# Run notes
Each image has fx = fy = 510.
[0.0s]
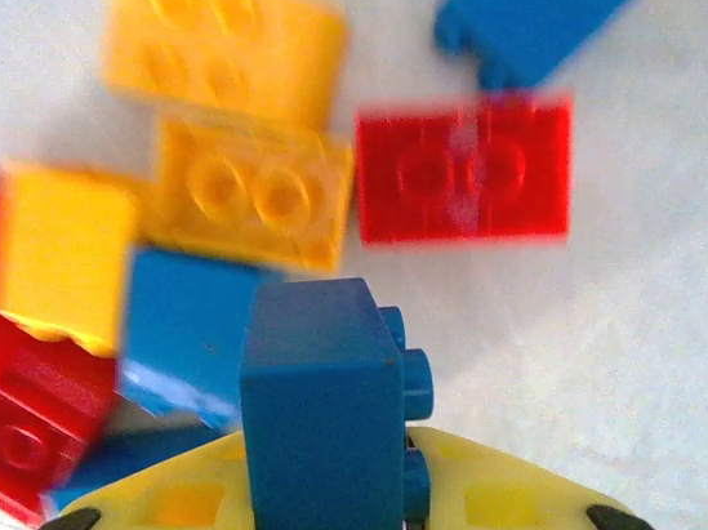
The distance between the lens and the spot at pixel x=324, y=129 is 13.7 cm.
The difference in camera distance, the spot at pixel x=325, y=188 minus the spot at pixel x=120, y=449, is -3.0 cm.
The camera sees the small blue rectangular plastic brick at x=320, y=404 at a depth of 6.0 cm.
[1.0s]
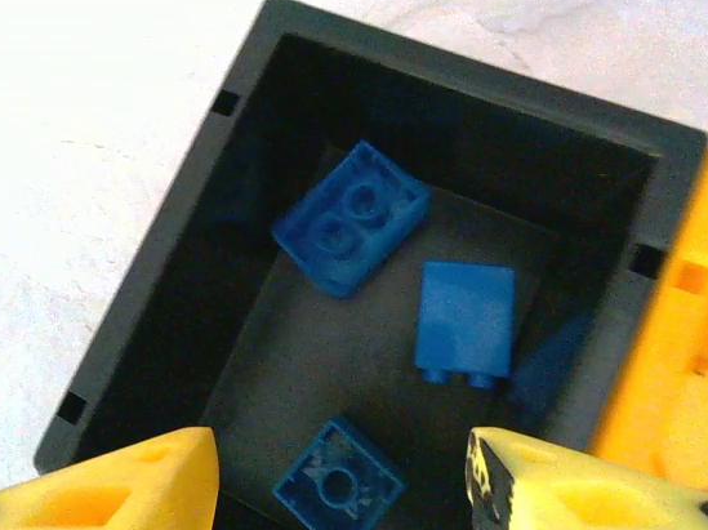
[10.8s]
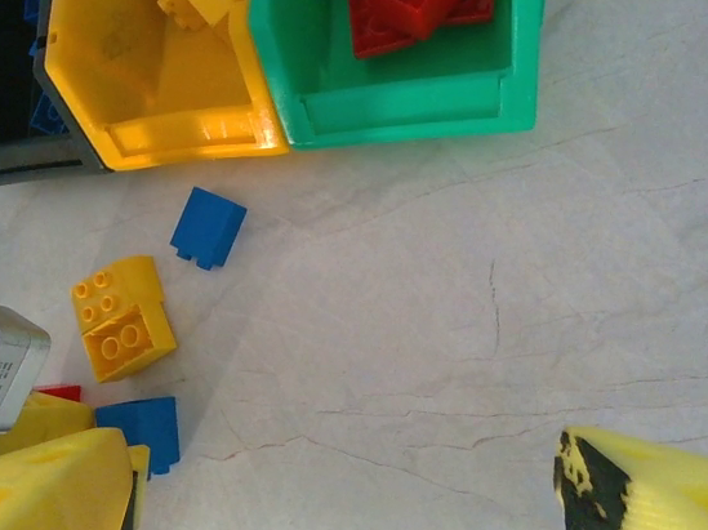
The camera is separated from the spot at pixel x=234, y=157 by 31.0 cm.
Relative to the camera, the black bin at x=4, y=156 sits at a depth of 32.0 cm.
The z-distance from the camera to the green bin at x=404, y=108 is 23.8 cm.
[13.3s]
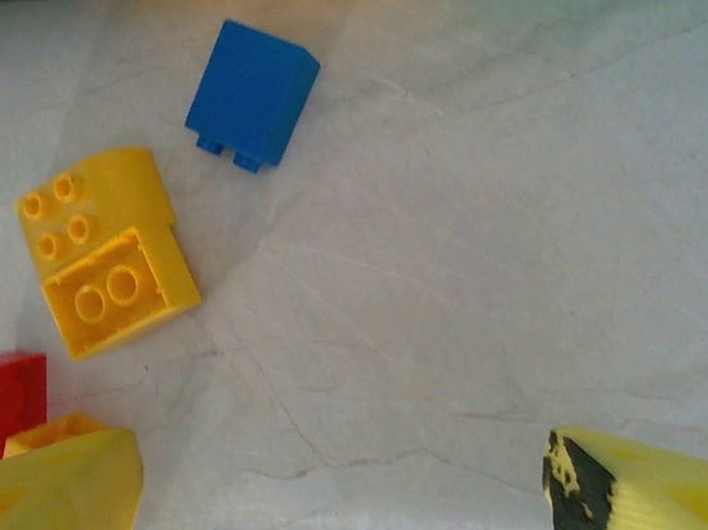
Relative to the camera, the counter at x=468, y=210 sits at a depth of 16.2 cm.
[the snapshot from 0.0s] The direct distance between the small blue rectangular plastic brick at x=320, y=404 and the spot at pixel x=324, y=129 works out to 9.4 cm.
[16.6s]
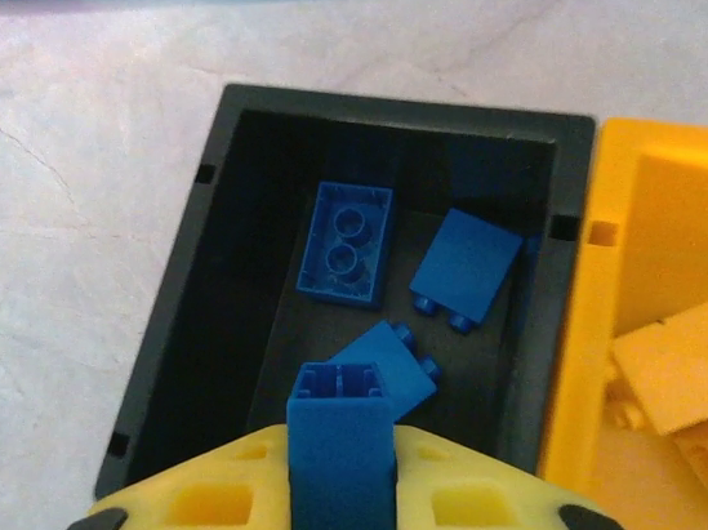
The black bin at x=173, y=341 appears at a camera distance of 15.7 cm.
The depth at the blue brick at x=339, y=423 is 7.1 cm.
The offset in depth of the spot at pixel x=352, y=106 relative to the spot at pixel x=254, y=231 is -3.1 cm.
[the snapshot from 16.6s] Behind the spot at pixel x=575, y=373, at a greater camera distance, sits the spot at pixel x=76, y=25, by 17.9 cm.
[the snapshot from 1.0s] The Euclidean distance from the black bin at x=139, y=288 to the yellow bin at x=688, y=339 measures 13.0 cm.
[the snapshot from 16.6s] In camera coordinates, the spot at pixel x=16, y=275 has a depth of 27.1 cm.
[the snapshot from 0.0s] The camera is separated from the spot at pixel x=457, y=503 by 6.5 cm.
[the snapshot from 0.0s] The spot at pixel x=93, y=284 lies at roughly 11.9 cm from the camera.
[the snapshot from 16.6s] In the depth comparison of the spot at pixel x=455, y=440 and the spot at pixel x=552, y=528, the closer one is the spot at pixel x=552, y=528.
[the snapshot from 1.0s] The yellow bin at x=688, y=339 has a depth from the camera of 11.3 cm.
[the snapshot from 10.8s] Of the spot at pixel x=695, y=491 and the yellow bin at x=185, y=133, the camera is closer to the spot at pixel x=695, y=491.
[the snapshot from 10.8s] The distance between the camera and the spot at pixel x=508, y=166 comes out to 25.9 cm.
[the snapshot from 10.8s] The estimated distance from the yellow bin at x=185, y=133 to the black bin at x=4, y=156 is 14.4 cm.
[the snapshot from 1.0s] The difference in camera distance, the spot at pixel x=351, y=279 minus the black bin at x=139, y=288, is 5.3 cm.
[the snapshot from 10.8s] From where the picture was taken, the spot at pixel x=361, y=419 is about 26.6 cm away.
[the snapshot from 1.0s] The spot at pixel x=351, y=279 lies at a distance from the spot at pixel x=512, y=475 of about 11.6 cm.
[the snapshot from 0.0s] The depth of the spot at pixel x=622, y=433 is 15.0 cm.
